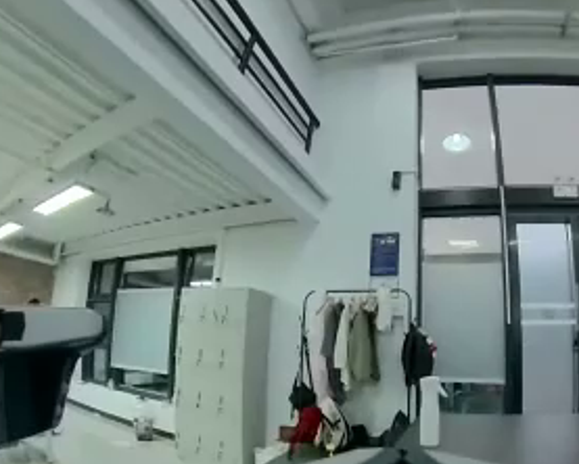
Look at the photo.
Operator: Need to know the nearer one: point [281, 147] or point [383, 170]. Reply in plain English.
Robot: Pretty sure it's point [281, 147].
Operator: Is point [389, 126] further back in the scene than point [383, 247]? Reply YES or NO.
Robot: YES
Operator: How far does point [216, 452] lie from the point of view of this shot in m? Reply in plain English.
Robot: The depth is 2.76 m.
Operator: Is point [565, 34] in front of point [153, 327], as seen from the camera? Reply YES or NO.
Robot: YES
